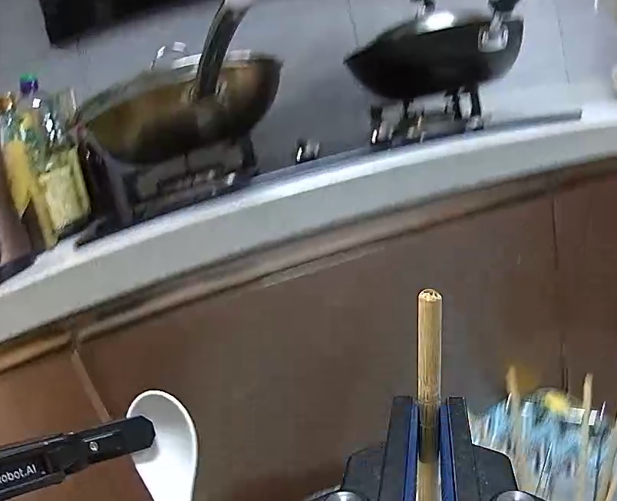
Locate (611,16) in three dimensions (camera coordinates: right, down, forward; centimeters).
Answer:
(85.2, -74.4, 108.8)

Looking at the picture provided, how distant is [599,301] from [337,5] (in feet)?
2.68

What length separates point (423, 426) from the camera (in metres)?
0.11

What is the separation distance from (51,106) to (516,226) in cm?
75.8

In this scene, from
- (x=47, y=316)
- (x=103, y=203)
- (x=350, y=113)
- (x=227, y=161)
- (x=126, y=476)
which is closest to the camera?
(x=47, y=316)

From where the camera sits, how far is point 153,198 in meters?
0.72

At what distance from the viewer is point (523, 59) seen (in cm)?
107.1

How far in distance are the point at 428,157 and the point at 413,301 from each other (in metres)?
0.16

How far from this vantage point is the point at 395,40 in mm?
660

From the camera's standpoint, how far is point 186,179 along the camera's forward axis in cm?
70.3

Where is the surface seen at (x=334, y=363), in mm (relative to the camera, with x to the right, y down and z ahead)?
(26, 121, 501)

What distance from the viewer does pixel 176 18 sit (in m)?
0.91

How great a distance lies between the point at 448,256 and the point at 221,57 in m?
0.34

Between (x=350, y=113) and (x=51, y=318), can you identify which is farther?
(x=350, y=113)

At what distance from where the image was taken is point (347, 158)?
562 millimetres

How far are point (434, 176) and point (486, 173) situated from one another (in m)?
0.07

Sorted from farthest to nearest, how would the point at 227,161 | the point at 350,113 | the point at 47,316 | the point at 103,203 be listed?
the point at 350,113
the point at 103,203
the point at 227,161
the point at 47,316

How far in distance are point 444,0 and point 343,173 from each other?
0.81 meters

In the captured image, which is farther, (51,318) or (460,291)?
(460,291)

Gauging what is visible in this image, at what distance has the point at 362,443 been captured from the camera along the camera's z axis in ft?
1.75

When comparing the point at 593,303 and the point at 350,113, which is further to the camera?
the point at 350,113

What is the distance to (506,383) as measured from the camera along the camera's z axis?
1.849 feet

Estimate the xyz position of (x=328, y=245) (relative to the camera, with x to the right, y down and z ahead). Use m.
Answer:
(0.020, -0.005, 0.472)
